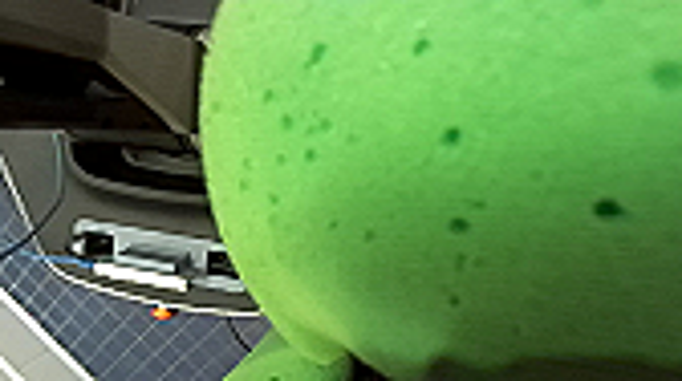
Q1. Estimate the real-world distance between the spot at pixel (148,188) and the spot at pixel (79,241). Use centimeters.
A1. 12.9

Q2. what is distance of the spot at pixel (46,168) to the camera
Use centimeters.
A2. 39.7

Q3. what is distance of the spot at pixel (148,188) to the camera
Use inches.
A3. 14.3

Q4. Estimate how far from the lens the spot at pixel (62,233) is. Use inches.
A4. 16.2

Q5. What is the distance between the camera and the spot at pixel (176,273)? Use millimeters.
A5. 379

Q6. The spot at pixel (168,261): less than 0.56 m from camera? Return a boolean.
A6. True

